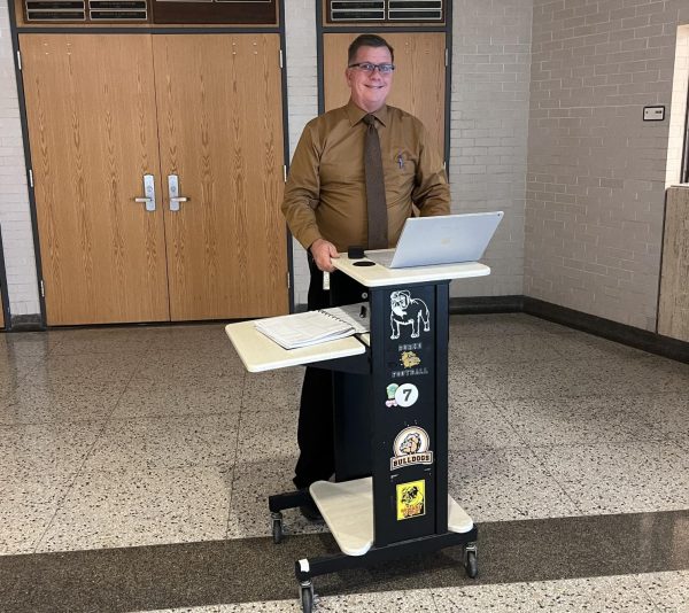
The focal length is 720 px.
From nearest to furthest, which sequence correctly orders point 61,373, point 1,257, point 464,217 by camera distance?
point 464,217 → point 61,373 → point 1,257

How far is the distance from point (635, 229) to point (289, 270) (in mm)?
2646

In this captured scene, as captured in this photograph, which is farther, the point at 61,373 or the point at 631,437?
the point at 61,373

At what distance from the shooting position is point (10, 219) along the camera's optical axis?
5.68 meters

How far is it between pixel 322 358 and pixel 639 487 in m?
1.75

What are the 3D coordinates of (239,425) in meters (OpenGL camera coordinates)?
(-0.55, -0.62, -3.80)

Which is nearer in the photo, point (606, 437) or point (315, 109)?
point (606, 437)

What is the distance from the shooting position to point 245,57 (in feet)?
18.2

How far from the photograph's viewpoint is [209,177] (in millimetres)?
5719

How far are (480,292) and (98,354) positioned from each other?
3122 millimetres

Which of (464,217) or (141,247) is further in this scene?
(141,247)

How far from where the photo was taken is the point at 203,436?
367 centimetres

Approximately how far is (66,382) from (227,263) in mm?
1764

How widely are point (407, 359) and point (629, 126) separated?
3.54m

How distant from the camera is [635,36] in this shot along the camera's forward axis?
4.85 m

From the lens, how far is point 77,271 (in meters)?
5.79

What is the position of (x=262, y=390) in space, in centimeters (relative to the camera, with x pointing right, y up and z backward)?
(-49, -50, -432)

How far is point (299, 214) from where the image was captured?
262cm

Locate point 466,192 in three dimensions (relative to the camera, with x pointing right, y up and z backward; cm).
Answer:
(101, 94, -598)

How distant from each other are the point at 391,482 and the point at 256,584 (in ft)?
1.96

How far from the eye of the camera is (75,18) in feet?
17.7

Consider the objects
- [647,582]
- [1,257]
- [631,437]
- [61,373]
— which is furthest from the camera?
[1,257]

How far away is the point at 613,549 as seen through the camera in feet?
8.52
